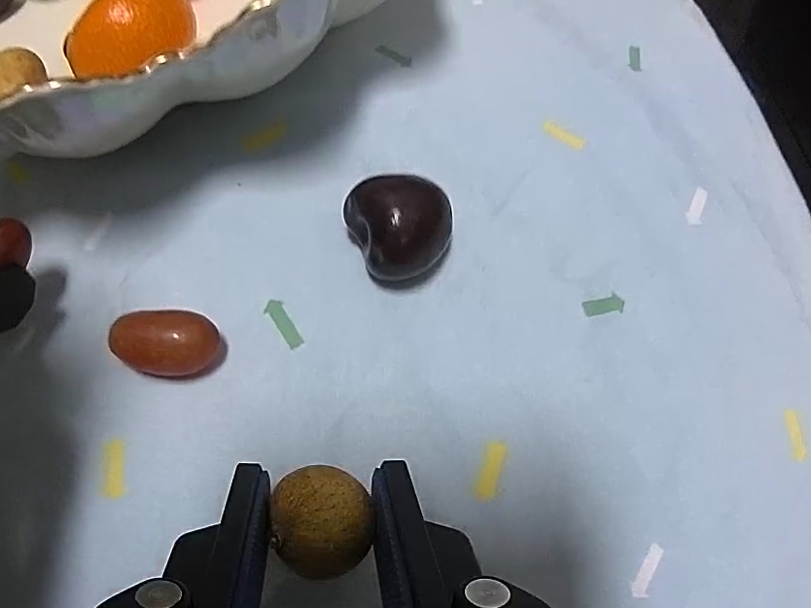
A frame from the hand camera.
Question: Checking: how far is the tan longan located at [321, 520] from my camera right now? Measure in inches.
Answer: 4.1 in

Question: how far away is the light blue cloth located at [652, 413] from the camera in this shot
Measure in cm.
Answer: 14.3 cm

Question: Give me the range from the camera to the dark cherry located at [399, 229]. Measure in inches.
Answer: 6.0 in

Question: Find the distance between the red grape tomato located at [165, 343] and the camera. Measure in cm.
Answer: 15.3 cm

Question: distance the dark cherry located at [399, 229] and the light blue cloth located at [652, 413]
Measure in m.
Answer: 0.085 m

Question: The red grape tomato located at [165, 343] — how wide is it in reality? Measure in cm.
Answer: 1.9 cm

